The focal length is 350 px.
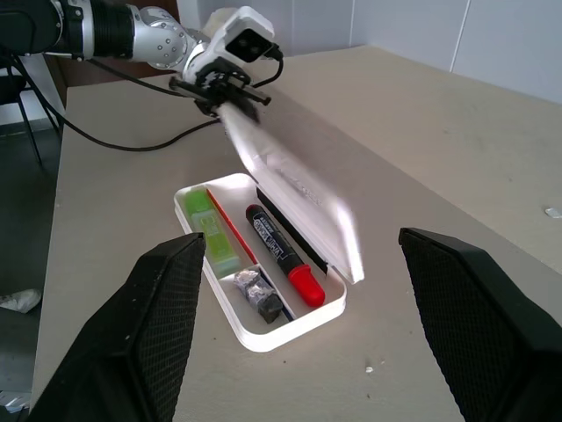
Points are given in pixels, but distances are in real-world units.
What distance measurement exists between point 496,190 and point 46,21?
1.552ft

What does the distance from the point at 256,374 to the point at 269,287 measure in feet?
0.20

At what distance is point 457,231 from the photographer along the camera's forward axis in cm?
32.8

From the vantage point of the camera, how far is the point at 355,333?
0.804ft

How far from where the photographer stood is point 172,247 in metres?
0.09

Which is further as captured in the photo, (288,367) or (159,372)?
(288,367)

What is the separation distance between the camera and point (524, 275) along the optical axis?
28.3 cm

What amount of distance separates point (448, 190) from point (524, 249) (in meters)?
0.10

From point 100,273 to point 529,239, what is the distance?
39.1cm

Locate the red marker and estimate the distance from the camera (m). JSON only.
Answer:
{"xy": [283, 257], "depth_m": 0.283}

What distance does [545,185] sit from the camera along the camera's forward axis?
15.25 inches

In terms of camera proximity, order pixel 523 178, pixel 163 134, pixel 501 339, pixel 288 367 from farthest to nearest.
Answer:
1. pixel 163 134
2. pixel 523 178
3. pixel 288 367
4. pixel 501 339

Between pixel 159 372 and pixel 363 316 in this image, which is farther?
pixel 363 316

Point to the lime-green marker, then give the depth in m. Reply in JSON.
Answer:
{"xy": [213, 229], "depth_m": 0.316}

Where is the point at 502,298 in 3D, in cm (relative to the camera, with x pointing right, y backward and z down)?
(4.3, -6.4, 1.7)

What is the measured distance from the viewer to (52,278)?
0.975 ft

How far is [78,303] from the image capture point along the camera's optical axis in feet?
0.90

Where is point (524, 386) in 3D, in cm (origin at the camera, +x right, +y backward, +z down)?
(4.2, -5.7, 3.0)

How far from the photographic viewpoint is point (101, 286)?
289 millimetres
